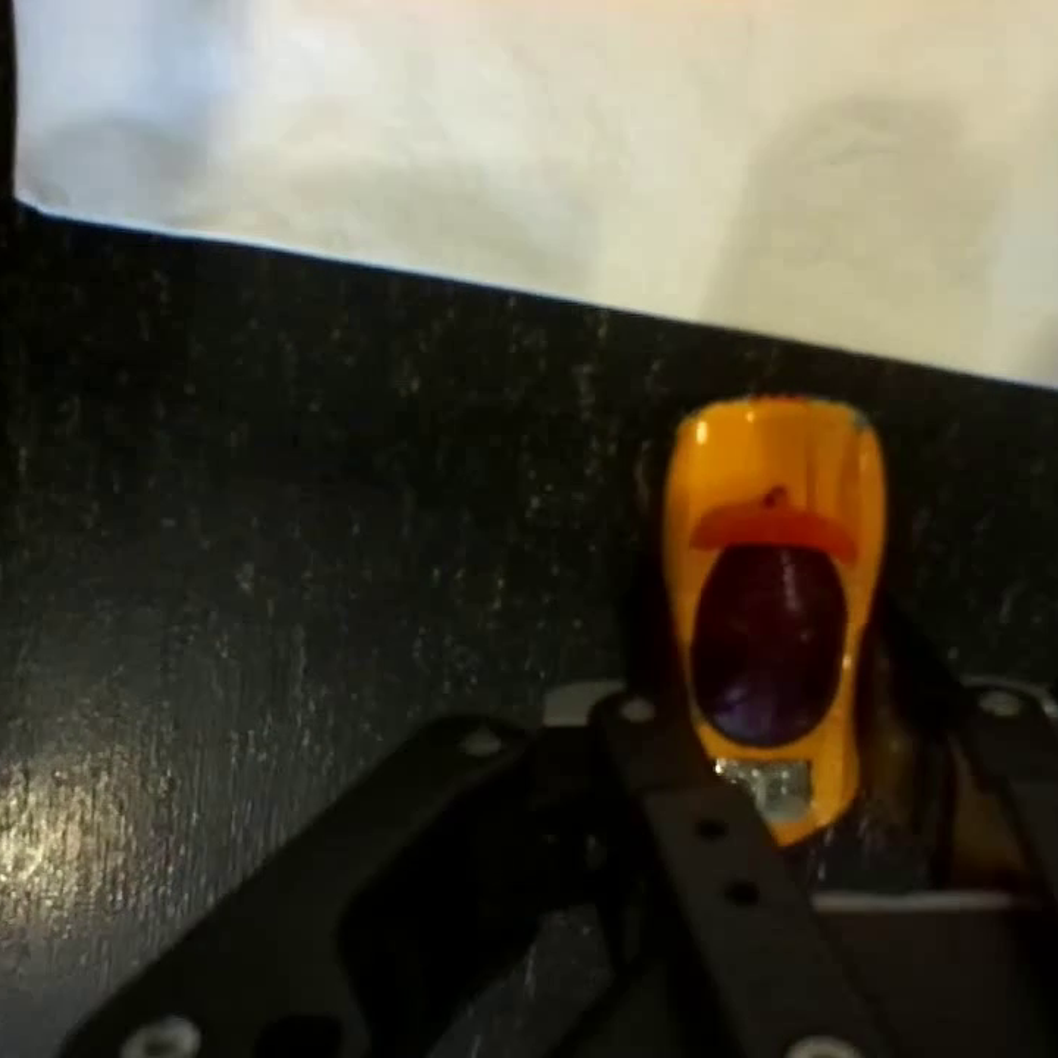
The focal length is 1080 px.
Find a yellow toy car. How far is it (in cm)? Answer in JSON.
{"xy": [776, 619], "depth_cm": 14.3}
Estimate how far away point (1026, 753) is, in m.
0.116
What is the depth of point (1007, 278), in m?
0.151
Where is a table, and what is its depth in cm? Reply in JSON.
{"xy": [281, 587], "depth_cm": 16.9}
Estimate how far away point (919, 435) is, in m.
0.159
